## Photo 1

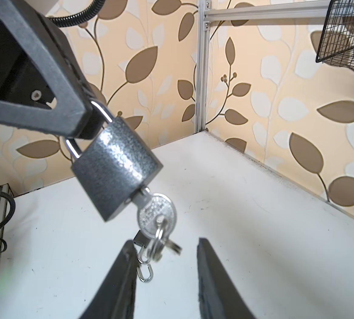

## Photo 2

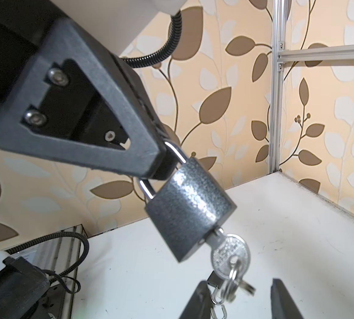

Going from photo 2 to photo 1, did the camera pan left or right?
right

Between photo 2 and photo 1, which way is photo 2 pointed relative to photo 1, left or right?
left

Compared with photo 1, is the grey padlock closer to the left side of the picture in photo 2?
no

